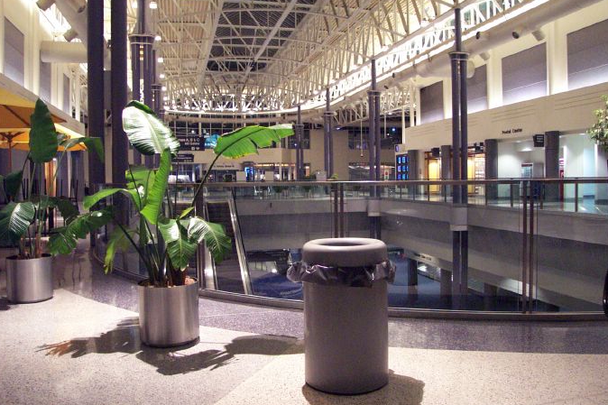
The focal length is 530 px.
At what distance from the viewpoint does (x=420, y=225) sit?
22.0ft

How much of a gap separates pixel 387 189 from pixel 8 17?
2056 centimetres

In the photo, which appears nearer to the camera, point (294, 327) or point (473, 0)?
point (294, 327)

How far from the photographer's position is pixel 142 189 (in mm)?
5645

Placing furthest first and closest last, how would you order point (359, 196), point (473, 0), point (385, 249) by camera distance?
1. point (473, 0)
2. point (359, 196)
3. point (385, 249)

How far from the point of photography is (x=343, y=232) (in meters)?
6.23

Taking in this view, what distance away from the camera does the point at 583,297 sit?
5640 millimetres

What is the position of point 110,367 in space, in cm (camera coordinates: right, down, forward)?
(-154, 132, 424)

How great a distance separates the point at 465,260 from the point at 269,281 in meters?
2.36

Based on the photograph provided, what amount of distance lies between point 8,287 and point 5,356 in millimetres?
2518

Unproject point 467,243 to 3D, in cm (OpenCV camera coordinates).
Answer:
(197, 50, 635)

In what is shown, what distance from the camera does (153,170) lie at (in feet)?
18.8

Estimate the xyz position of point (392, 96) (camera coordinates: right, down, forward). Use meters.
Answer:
(8.96, -10.64, 53.41)

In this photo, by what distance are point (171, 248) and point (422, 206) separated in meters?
3.45

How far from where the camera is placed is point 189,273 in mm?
6777

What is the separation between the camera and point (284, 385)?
3.77 meters

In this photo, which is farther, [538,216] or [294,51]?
[294,51]

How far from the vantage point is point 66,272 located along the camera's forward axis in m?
8.93

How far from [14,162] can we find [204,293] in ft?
70.2

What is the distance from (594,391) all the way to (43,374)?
4.00m

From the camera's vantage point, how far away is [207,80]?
54.8 meters

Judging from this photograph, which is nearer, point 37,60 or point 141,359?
point 141,359

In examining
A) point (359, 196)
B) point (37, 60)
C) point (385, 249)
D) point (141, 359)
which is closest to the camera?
point (385, 249)
